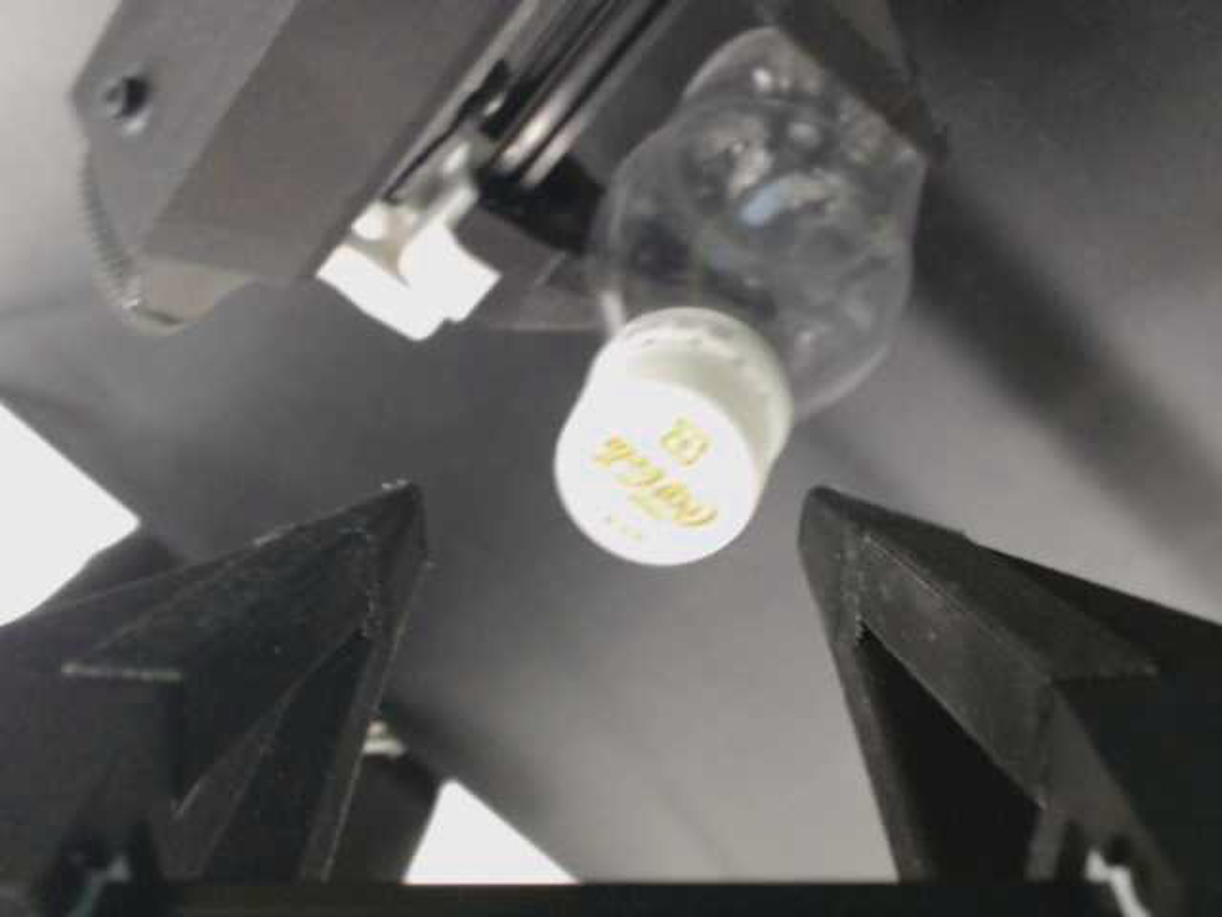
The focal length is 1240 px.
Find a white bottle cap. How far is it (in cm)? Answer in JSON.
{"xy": [676, 430], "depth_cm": 18.2}
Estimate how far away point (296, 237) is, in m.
0.18
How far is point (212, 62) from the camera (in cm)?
16.2
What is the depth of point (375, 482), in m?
0.45
